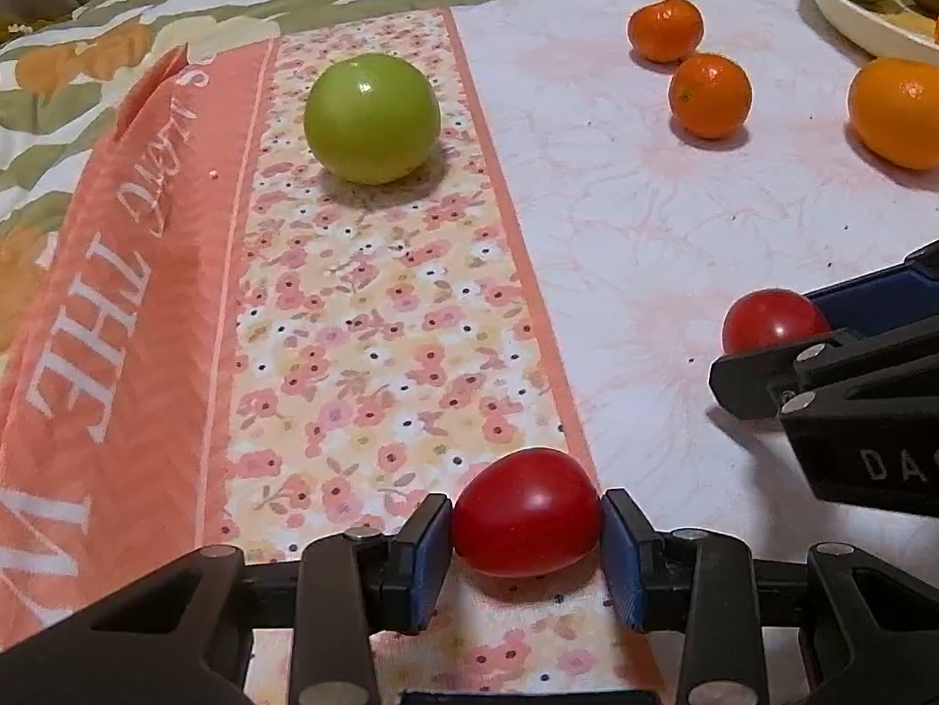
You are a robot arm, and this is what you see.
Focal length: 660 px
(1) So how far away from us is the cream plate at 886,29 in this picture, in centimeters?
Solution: 28.0 cm
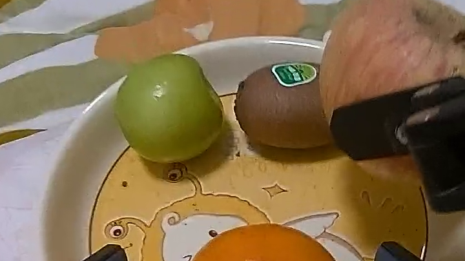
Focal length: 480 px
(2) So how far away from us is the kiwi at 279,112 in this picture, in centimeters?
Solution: 22.6 cm
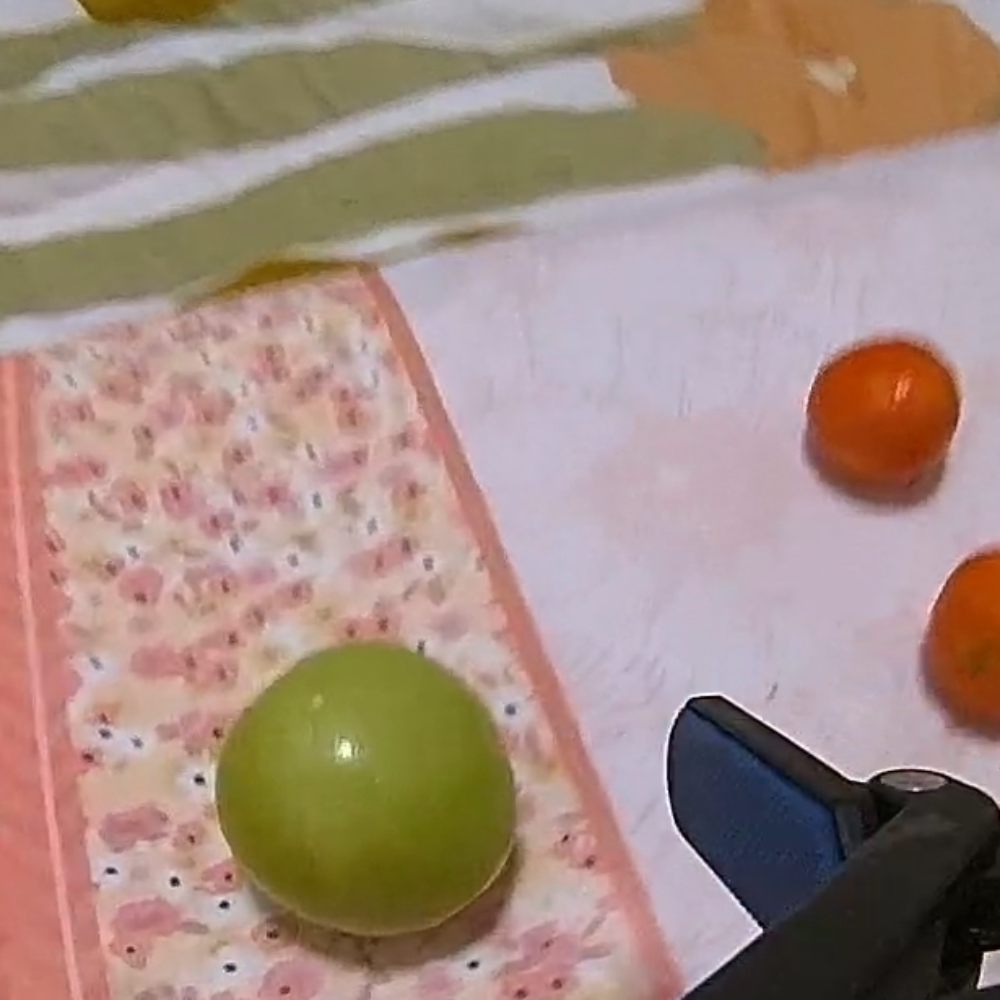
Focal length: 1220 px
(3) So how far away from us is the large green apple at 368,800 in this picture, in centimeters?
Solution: 20.4 cm
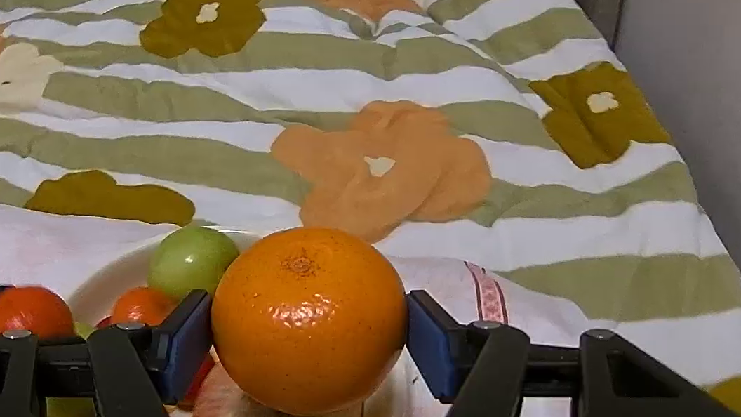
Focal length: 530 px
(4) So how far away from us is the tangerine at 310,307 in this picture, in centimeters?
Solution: 12.0 cm
